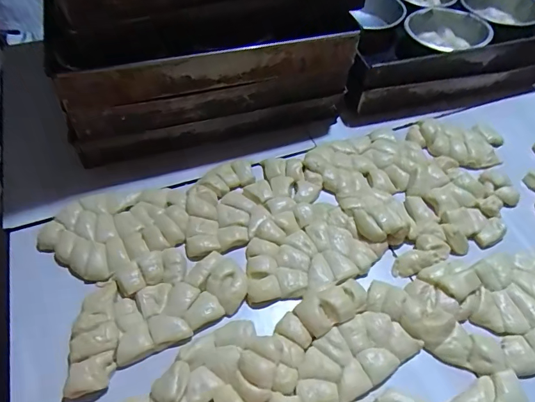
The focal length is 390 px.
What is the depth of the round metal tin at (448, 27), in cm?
74.7
